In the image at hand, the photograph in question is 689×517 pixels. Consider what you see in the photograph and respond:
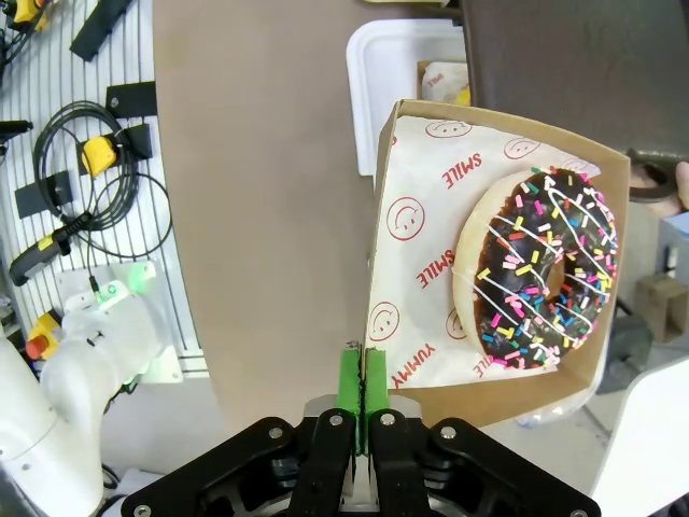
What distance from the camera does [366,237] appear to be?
478 millimetres

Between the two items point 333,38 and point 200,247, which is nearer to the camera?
point 333,38

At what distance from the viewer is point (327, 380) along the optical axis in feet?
1.736

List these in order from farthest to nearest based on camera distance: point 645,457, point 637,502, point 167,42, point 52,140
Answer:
point 637,502, point 645,457, point 52,140, point 167,42

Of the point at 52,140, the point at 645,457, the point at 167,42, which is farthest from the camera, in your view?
the point at 645,457

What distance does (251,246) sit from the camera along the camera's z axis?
476mm

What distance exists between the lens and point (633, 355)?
115.0 cm

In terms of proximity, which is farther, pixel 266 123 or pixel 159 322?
pixel 159 322

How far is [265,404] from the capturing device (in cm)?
54.0

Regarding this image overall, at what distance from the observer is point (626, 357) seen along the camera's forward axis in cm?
114.8

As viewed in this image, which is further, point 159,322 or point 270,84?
point 159,322

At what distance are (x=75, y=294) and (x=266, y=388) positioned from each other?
0.420 meters

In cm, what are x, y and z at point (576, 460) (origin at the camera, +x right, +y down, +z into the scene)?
(115.8, 96.7, 154.9)

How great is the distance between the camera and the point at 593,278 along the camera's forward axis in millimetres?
148

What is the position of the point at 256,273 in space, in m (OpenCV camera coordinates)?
(-0.112, 0.007, 0.486)

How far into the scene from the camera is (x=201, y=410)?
154.9cm

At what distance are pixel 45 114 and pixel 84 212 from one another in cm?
22.3

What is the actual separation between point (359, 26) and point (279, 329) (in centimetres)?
39.6

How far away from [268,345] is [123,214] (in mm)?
349

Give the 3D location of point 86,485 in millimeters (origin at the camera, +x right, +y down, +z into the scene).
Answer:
(-311, 262, 342)

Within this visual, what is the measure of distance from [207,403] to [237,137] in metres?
1.404

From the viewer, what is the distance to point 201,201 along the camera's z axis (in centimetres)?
45.9

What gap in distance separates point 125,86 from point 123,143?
9.9 cm
